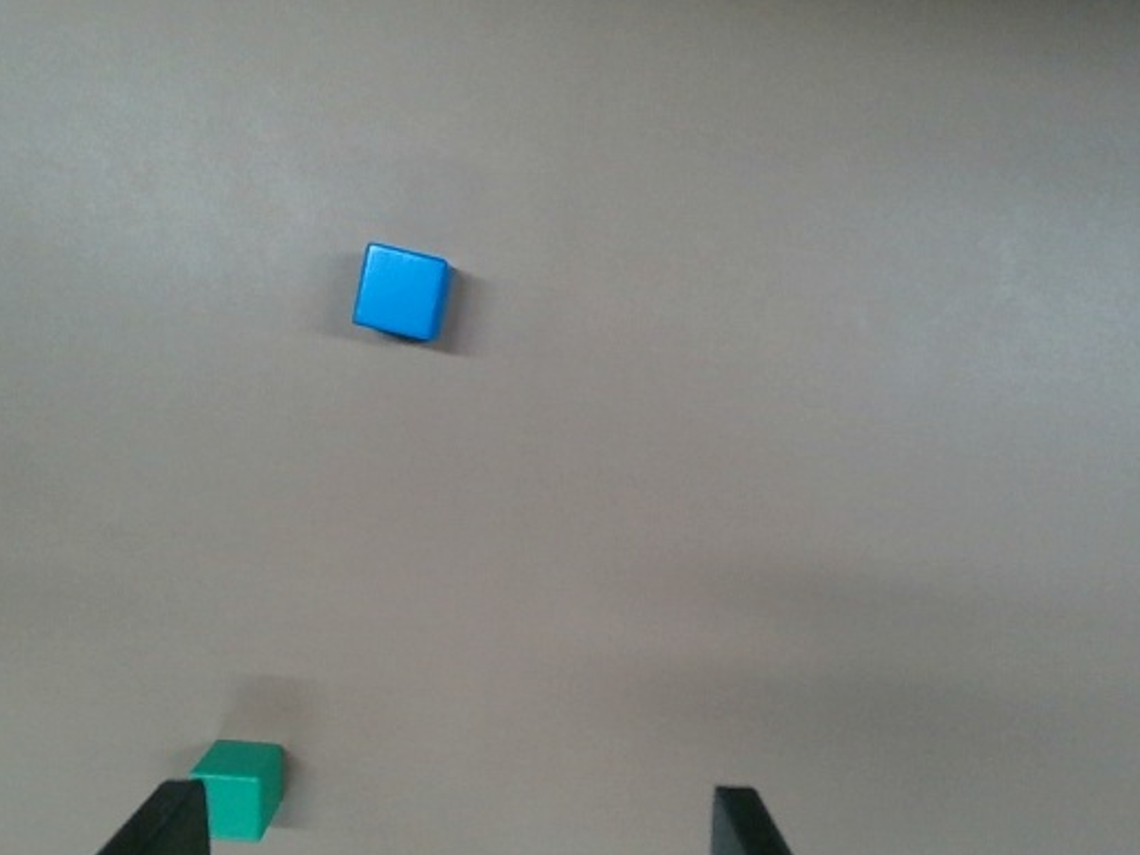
* **the blue block at x=403, y=282 width across:** 5.1 cm
